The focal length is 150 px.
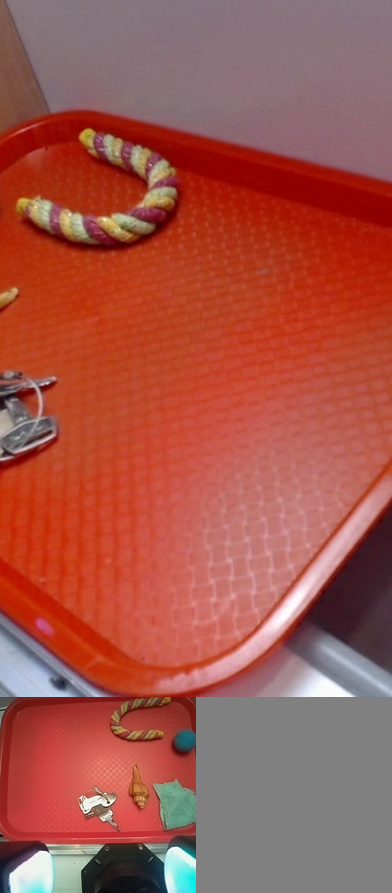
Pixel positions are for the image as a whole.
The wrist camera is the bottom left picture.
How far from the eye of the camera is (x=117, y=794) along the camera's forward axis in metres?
0.295

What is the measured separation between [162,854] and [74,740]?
0.927 feet

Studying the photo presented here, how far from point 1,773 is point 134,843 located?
299 mm

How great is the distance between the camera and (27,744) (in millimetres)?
321

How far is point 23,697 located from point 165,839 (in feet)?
1.360

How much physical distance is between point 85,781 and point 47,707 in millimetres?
187

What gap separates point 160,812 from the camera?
0.283 meters

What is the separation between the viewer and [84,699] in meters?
0.316

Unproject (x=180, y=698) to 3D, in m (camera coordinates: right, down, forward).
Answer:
(0.173, -0.203, 0.298)

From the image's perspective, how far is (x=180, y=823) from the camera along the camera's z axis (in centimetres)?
27.0

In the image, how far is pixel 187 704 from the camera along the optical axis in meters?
0.296

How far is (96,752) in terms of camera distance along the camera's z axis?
0.306m

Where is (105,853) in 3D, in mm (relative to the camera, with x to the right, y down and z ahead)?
(13, 105, 268)

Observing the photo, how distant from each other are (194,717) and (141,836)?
26.3cm

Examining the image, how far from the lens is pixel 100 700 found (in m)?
0.314

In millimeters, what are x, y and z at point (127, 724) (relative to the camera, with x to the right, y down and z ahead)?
(60, -144, 306)

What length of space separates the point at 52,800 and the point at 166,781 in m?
0.229

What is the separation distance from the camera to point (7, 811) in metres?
0.311
